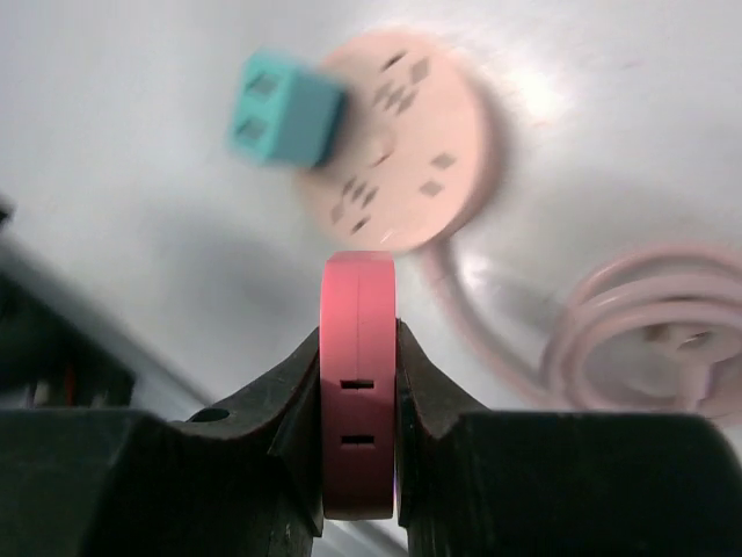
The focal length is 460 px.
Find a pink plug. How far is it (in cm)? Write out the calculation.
Location: (359, 289)
Opposite edges: (320, 385), (394, 385)
Size in pixels = 394 − 320 = 74 px
True size ≈ 1.6 cm
Depth = focal length × true size ÷ size in pixels = 460 × 1.6 ÷ 74 = 9.9 cm
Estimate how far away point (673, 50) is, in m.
0.177
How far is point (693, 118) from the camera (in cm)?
17.8
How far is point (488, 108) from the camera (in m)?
0.211
